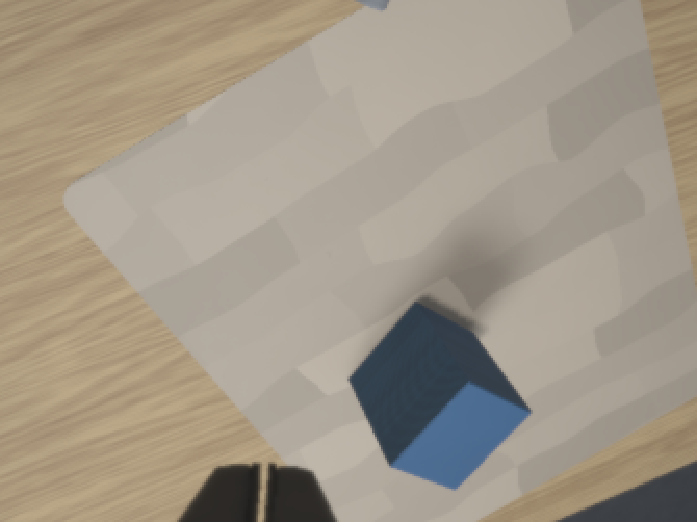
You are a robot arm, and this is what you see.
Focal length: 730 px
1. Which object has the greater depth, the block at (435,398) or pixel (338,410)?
pixel (338,410)
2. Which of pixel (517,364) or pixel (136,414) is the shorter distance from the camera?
pixel (136,414)
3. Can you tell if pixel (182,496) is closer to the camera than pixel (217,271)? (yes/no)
no
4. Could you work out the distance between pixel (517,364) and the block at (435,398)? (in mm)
around 107 mm
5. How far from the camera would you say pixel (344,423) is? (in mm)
around 412 mm
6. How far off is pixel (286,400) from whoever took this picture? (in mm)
around 388 mm
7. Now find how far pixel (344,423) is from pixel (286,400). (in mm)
around 42 mm
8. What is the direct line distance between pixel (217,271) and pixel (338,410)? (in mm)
around 120 mm
